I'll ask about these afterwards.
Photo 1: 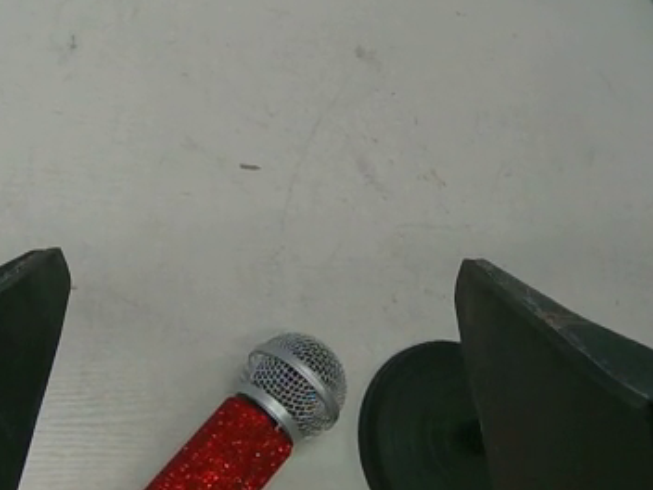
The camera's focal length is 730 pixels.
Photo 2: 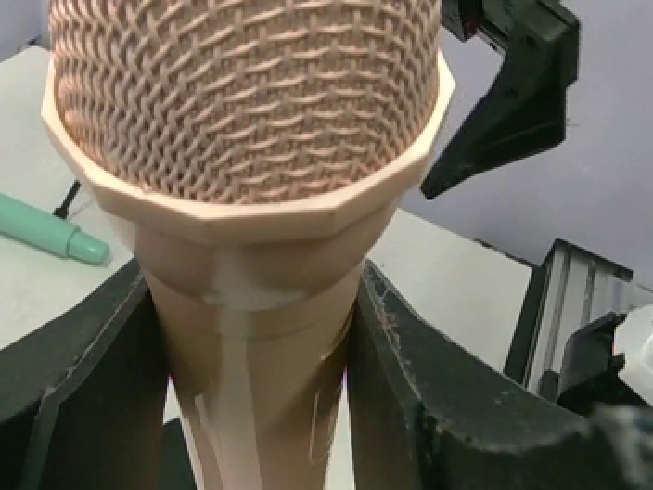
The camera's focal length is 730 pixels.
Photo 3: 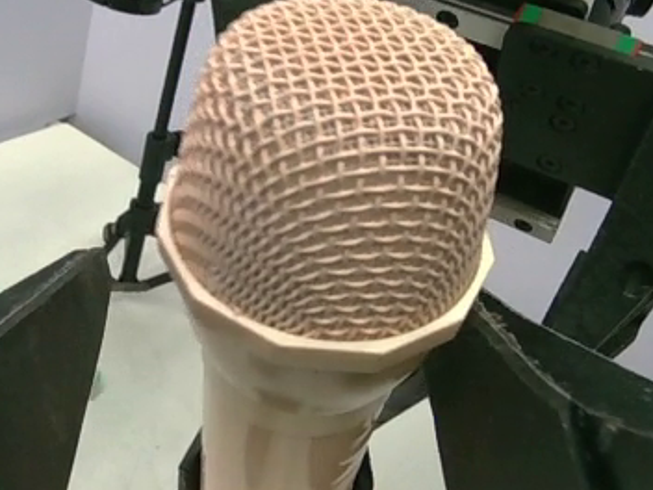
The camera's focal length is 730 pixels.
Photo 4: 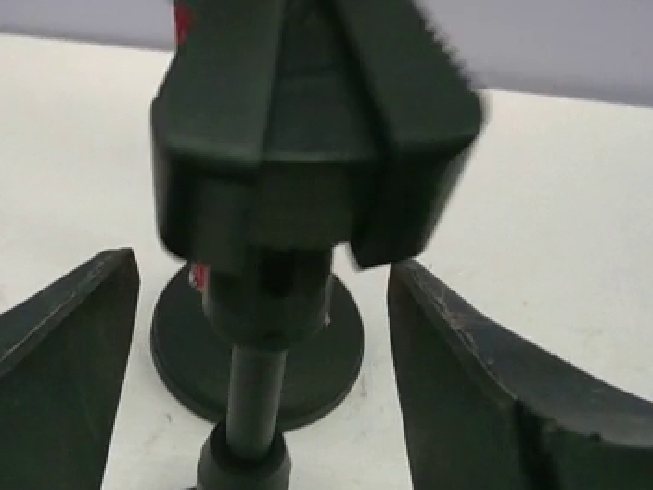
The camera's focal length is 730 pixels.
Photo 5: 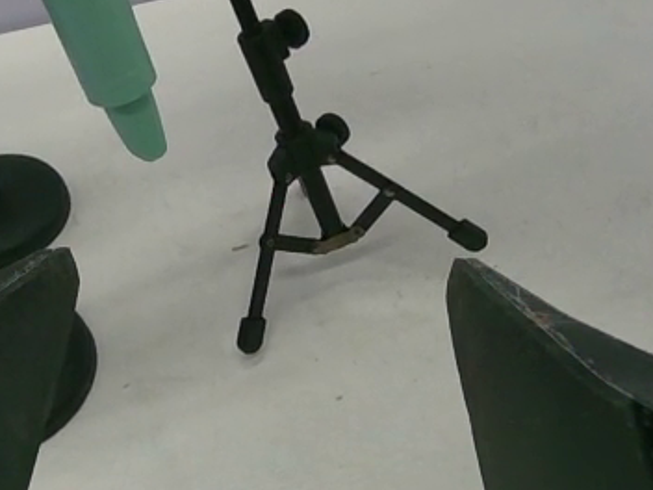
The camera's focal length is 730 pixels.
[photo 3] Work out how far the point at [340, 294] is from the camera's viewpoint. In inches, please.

About 3.8in from the camera.

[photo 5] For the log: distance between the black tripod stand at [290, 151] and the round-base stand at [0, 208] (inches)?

~9.2in

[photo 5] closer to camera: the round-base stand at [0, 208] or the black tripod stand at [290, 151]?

The black tripod stand.

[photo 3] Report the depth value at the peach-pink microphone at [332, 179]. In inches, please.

3.5in, roughly.

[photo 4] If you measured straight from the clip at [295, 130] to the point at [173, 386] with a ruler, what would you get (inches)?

Looks like 11.4in.

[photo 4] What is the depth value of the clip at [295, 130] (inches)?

That's 3.1in.

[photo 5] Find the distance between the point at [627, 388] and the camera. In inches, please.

Depth: 3.3in.

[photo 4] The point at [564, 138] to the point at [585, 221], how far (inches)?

~3.5in

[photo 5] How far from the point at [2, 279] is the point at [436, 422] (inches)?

approx 13.2in

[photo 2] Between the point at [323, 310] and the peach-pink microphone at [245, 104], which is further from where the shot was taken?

The point at [323, 310] is more distant.

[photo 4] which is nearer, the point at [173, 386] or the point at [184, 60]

The point at [184, 60] is closer.

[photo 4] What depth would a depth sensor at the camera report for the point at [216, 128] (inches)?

Around 3.0in.

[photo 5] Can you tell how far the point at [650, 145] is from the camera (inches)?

22.8in from the camera.

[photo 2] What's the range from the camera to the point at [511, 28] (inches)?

That's 13.4in.

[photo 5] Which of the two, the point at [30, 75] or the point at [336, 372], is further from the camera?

The point at [30, 75], by depth.

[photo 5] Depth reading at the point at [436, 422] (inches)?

Roughly 16.6in.

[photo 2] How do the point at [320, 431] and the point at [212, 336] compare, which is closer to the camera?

the point at [212, 336]

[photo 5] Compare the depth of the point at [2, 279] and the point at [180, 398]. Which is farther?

The point at [180, 398] is more distant.

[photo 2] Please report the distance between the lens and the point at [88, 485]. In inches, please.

That's 3.3in.

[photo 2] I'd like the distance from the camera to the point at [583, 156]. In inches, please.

The point at [583, 156] sits about 32.0in away.

